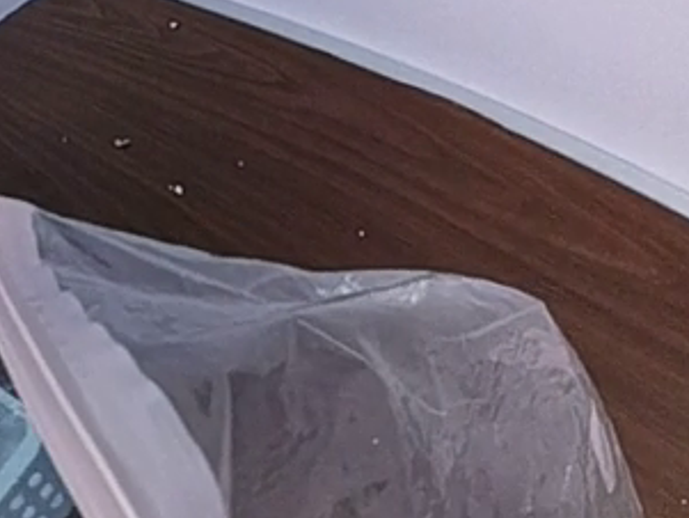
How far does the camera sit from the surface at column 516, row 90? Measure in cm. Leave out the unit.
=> 54.9
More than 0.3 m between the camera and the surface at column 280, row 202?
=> yes
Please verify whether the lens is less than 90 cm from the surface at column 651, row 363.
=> yes
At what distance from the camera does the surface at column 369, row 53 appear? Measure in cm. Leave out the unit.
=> 60.9
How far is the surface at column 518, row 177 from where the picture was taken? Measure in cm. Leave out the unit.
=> 50.9
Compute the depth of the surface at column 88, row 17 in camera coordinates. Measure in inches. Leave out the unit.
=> 27.7
